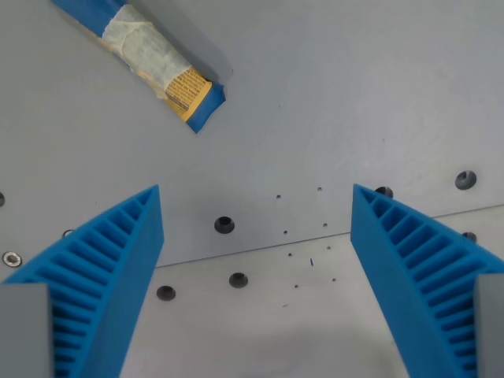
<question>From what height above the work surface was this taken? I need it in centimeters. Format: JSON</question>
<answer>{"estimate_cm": 37.1}</answer>
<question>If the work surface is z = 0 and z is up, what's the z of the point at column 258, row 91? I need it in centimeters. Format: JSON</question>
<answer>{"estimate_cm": 0.0}</answer>
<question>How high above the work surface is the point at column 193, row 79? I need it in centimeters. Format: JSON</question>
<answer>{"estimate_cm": 2.8}</answer>
